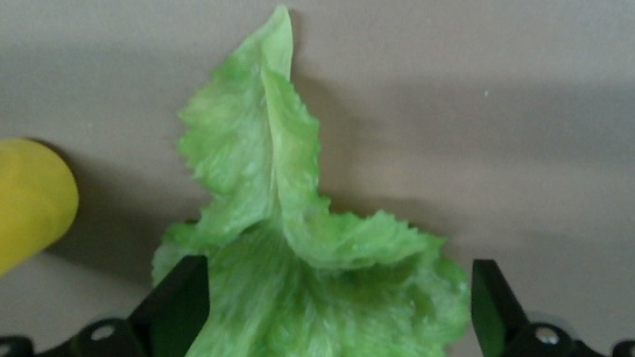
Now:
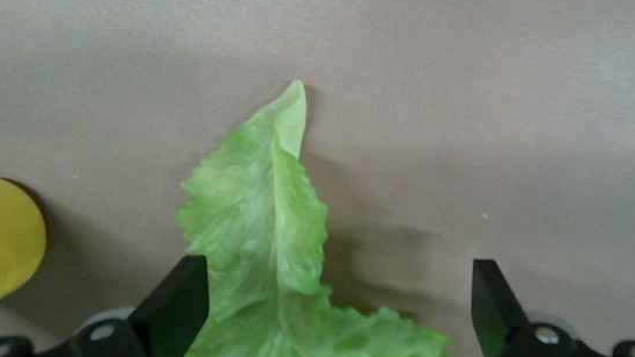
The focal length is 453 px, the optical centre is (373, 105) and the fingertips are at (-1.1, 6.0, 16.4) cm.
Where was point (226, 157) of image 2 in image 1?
[220, 87]
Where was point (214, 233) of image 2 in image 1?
[216, 159]
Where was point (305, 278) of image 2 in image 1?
[304, 191]
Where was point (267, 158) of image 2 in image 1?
[259, 85]
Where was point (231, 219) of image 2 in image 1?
[230, 144]
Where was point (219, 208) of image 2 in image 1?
[218, 135]
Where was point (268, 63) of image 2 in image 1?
out of view
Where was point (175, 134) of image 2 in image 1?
[173, 69]
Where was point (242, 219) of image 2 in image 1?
[241, 144]
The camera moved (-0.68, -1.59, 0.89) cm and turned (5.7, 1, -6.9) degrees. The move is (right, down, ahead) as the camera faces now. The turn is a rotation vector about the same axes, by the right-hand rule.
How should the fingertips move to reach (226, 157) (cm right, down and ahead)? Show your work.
Match in image 1: (220, 87)
Lens distortion: small
Corrected for the turn = (220, 87) rotated by (-5.7, -1, 6.9) degrees = (212, 113)
Disparity in y = 113 − 157 = -44 px
Pixels from centre = 113 − 105 = 8 px
Depth = (focal length × move down − pixels from centre × move ahead) ÷ disparity = (453 × (-1.59) − 8 × 0.89) ÷ (-44) = (-720.27 − 7.12) ÷ (-44) = -727.39 ÷ (-44) = 16.5 cm
Right of the camera = (x − centre x) × depth ÷ focal length = (226 − 373) × 16.5 ÷ 453 = -5.4 cm
Down from the camera = (y − centre y) × depth ÷ focal length = (157 − 105) × 16.5 ÷ 453 = 1.9 cm
Offset = (right, down, depth) − fingertips = (-5.4, 1.9, 16.5) − (-1.1, 6.0, 16.4) = (-4.3, -4.1, 0.1) cm
Between the fingers? no
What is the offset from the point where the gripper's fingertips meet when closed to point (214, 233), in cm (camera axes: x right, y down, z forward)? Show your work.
Match in image 1: (216, 159)
Lens distortion: small
Corrected for the turn = (216, 159) rotated by (-5.7, -1, 6.9) degrees = (196, 185)
Disparity in y = 185 − 233 = -48 px
Pixels from centre = 185 − 105 = 80 px
Depth = (focal length × move down − pixels from centre × move ahead) ÷ disparity = (453 × (-1.59) − 80 × 0.89) ÷ (-48) = (-720.27 − 71.2) ÷ (-48) = -791.47 ÷ (-48) = 16.5 cm
Right of the camera = (x − centre x) × depth ÷ focal length = (214 − 373) × 16.5 ÷ 453 = -5.8 cm
Down from the camera = (y − centre y) × depth ÷ focal length = (233 − 105) × 16.5 ÷ 453 = 4.7 cm
Offset = (right, down, depth) − fingertips = (-5.8, 4.7, 16.5) − (-1.1, 6.0, 16.4) = (-4.7, -1.3, 0.1) cm
Between the fingers? maybe
